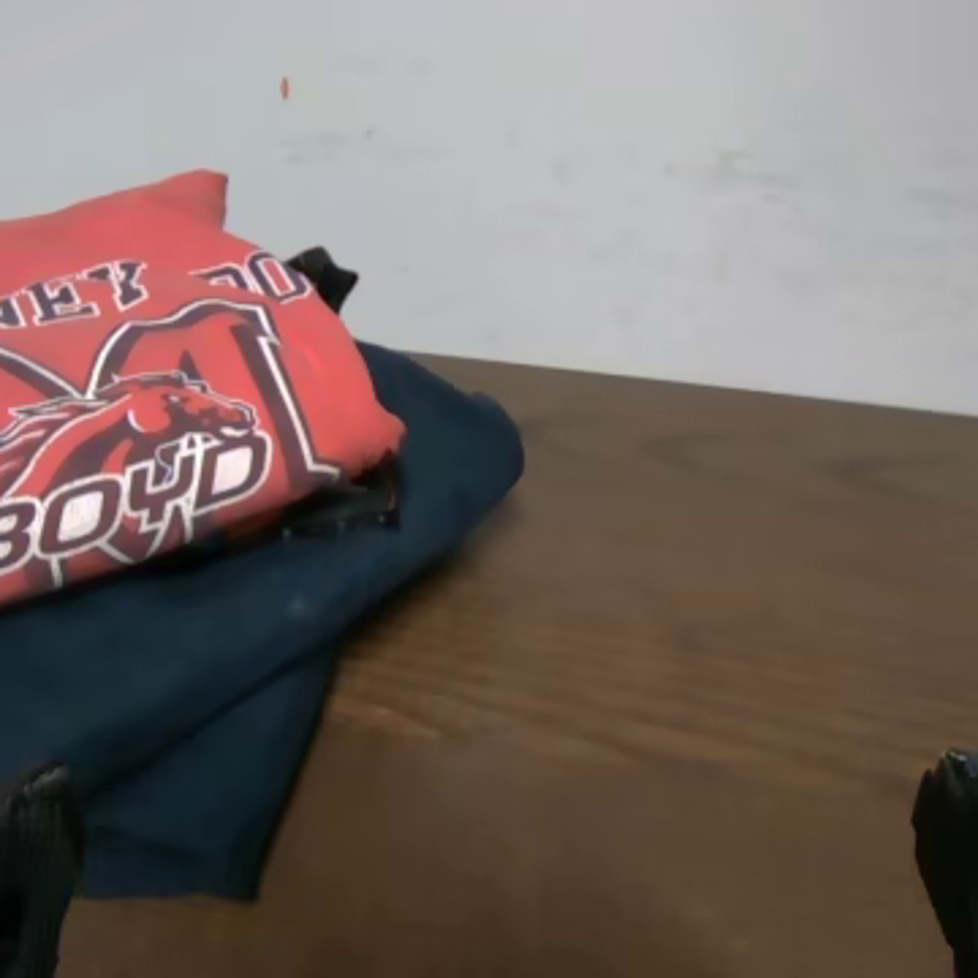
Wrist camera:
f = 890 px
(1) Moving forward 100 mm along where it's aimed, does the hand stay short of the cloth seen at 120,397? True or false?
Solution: true
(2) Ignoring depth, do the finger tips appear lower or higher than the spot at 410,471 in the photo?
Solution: lower
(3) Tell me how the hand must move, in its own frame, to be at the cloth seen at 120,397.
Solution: 120 mm left; 24 mm down; 192 mm forward
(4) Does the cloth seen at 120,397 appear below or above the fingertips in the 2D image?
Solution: above
